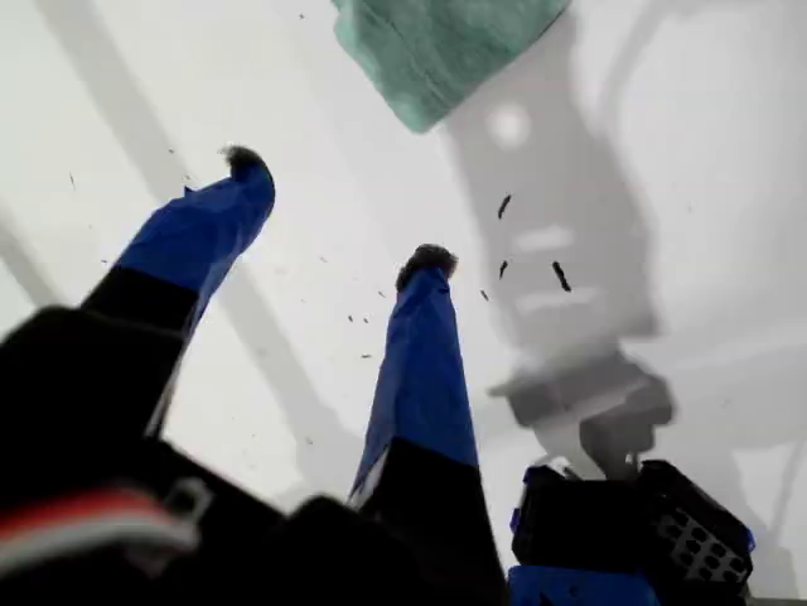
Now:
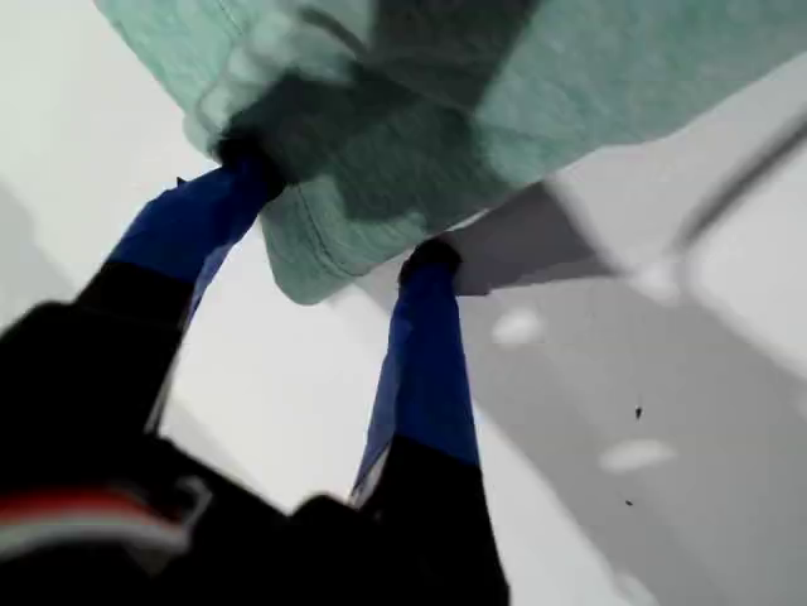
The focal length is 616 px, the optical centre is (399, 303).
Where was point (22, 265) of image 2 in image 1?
out of view
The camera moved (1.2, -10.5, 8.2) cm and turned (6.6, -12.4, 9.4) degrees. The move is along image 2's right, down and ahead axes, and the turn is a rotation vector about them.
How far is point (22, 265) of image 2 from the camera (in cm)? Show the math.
Same point in image 1: out of view, so can't triangulate
Estimated depth ≈ 24.1 cm
